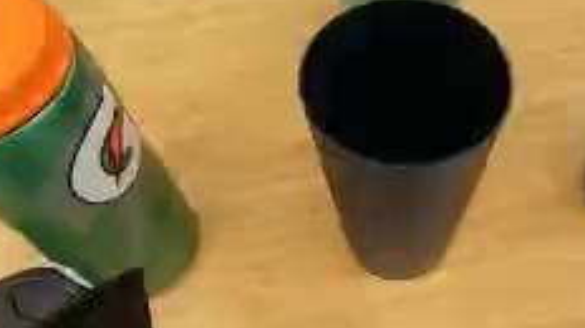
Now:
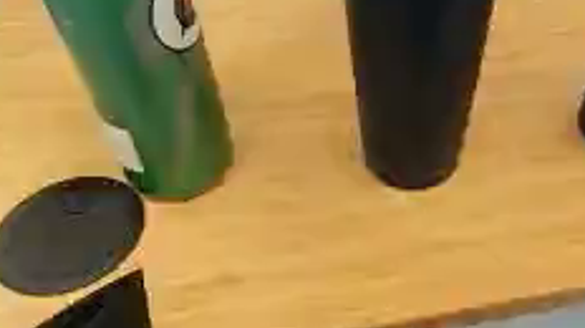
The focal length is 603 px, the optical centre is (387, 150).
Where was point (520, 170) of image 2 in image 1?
[519, 248]
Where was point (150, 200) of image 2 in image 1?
hidden
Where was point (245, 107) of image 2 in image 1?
[211, 162]
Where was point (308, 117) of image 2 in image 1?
[284, 178]
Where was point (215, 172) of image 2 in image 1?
[180, 268]
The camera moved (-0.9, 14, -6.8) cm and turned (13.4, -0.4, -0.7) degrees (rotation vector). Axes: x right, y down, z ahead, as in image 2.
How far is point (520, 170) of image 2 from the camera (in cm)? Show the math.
Match in image 1: (519, 248)
Lens distortion: small
With the camera's turn undone = (519, 248) rotated by (-13.4, 0.4, 0.7) degrees = (531, 403)
Shift in y = 403 - 170 = 233 px
Pixels from centre = 403 - 150 = 253 px
Depth = (focal length × move down - pixels from centre × move ahead) / shift = (603 × 14 - 253 × (-6.8)) / 233 = (8442 - (-1720.4)) / 233 = 10162.4 / 233 = 43.6 cm
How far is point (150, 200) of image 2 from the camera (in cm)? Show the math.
Match in image 1: hidden, so can't triangulate
Depth ≈ 41.1 cm
